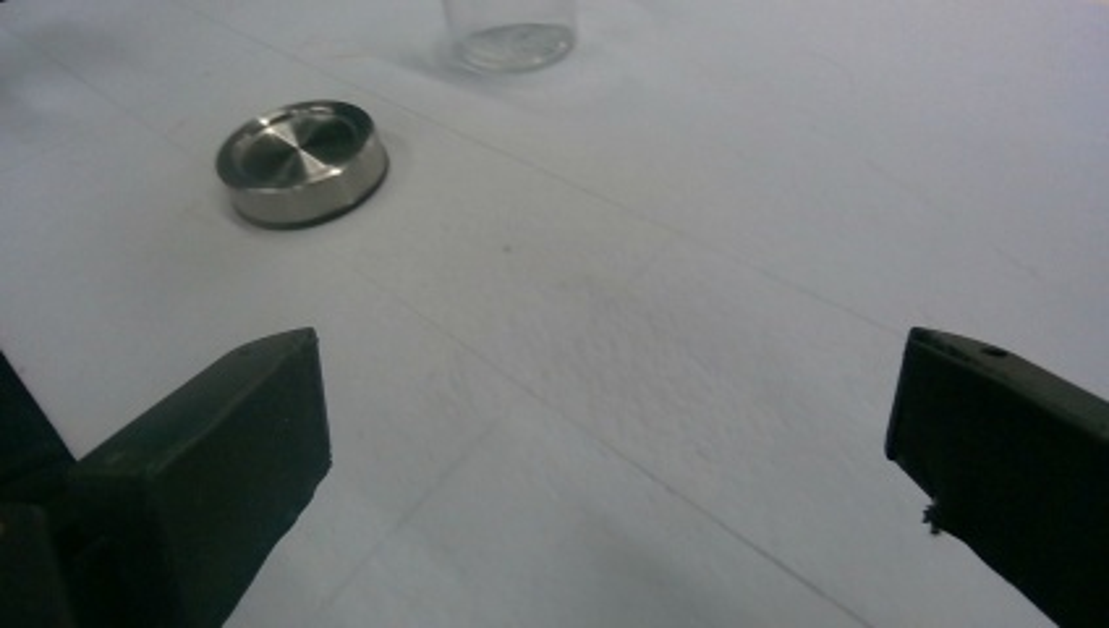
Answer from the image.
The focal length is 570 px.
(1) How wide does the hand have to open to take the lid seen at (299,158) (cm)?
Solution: Close to 6.7 cm.
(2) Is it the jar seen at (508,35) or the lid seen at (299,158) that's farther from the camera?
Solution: That's the jar.
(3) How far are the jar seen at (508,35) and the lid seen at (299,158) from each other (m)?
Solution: Roughly 0.148 m in a straight line.
